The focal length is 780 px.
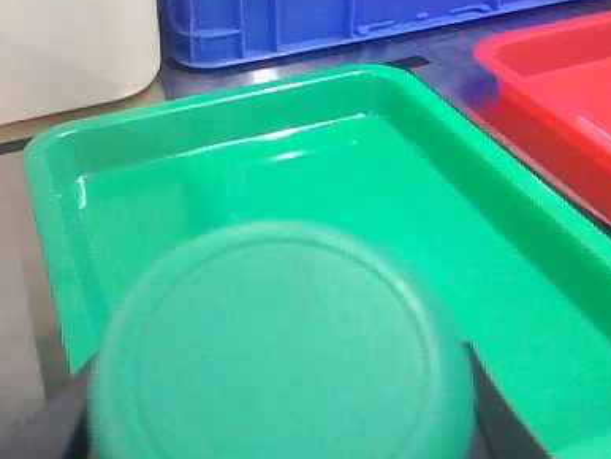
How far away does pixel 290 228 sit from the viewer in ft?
0.29

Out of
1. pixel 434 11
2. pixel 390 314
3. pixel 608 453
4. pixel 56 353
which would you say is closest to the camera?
pixel 390 314

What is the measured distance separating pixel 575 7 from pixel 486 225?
0.35 metres

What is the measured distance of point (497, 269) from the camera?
1.373ft

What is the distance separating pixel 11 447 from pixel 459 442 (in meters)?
0.05

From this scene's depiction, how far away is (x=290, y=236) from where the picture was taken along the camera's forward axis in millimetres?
89

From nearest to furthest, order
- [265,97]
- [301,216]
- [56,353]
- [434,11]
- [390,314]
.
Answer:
[390,314] < [56,353] < [301,216] < [265,97] < [434,11]

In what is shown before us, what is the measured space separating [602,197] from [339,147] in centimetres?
16.3

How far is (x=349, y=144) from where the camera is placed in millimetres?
519

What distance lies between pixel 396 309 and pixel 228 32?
53.7 centimetres

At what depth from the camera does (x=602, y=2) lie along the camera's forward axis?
702 mm

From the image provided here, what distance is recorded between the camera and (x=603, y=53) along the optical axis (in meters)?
0.61

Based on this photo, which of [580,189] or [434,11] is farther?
[434,11]

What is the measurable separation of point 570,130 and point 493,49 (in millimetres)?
113

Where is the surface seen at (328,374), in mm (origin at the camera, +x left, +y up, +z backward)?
(-2, -15, -79)

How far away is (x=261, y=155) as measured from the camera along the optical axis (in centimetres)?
50.9

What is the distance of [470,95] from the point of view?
0.58 m

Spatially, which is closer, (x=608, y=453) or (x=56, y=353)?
(x=608, y=453)

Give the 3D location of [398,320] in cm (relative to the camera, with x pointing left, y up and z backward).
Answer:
(-1.0, -1.0, -8.3)

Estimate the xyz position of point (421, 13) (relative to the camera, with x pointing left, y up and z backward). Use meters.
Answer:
(-0.097, 0.182, -0.654)

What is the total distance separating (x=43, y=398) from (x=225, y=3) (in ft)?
1.12

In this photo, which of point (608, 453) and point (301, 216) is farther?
point (301, 216)

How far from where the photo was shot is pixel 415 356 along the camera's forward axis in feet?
0.26
